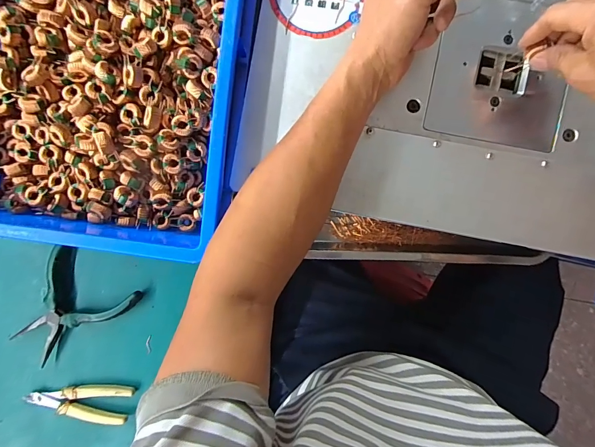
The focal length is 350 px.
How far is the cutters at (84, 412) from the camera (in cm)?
41.3
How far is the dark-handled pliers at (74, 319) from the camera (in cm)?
40.6
